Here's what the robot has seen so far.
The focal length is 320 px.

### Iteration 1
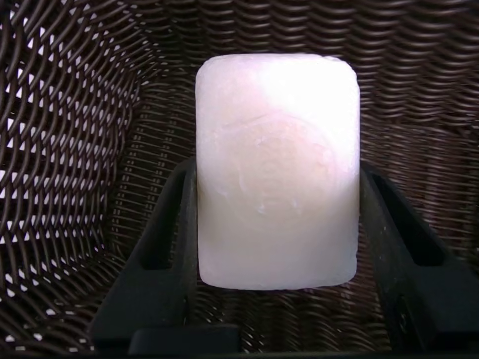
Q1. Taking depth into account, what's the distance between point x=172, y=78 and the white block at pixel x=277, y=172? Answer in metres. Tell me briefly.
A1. Just about 0.124 m.


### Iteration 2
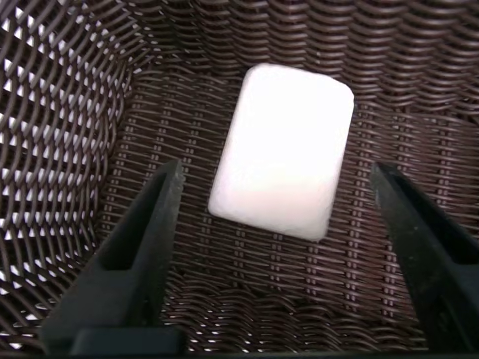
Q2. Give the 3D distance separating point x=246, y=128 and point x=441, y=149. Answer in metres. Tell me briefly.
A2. Best guess: 0.121 m.

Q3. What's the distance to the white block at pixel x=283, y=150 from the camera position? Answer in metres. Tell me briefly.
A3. Maybe 0.176 m.

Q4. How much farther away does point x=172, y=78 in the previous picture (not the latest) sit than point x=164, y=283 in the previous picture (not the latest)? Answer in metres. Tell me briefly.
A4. Approximately 0.131 m.

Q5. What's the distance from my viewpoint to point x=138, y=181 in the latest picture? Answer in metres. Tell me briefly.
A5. Somewhere near 0.209 m.


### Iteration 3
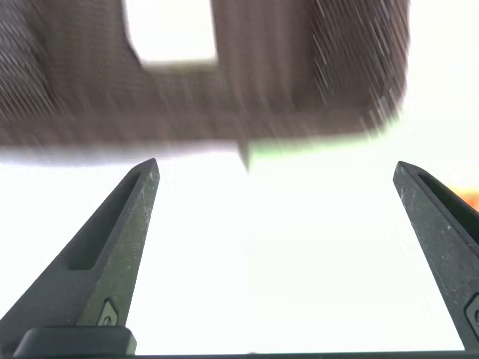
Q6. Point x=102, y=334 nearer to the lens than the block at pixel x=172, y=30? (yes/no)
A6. Yes

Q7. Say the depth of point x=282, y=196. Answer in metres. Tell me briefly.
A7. 0.294 m or so.

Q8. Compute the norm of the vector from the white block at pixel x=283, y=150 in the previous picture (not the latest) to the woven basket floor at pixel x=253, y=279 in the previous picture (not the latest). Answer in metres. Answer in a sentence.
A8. My estimate is 0.080 m.


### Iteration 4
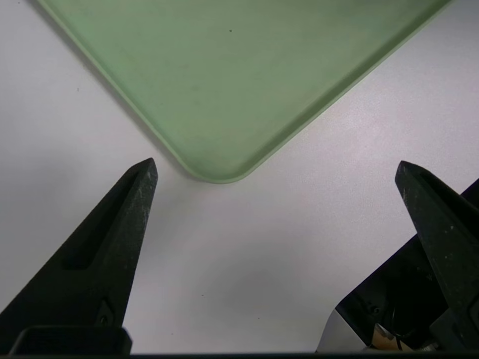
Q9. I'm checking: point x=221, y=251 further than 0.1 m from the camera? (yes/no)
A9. Yes

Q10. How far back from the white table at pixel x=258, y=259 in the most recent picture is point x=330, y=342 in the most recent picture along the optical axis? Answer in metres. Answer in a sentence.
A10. My estimate is 0.121 m.

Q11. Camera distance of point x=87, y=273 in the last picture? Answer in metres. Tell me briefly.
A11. Close to 0.074 m.

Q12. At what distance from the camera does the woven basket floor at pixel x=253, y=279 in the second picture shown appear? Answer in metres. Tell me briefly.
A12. 0.194 m, roughly.

